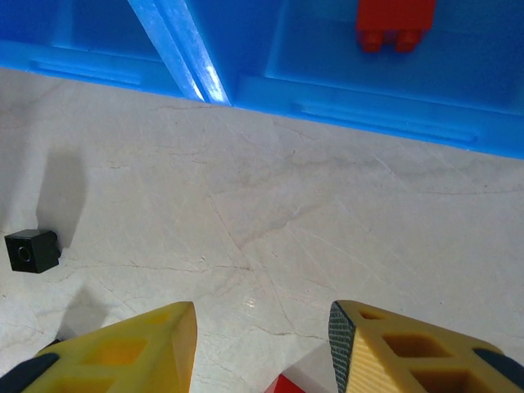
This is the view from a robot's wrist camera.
Centering the tool tip on the black cube seen at (30, 250) calls for a sideways translation of nineteen centimetres to the left.
From the wrist cam's viewpoint, getting the tool on the red brick seen at (393, 21) means going up.
Along the tool axis, the red brick seen at (393, 21) sits beyond the tool tip by nine centimetres.
Measured from the camera, the black cube seen at (30, 250) is twenty-six centimetres away.
Laterally, the red brick seen at (393, 21) lies away from the gripper tips by six centimetres to the right.
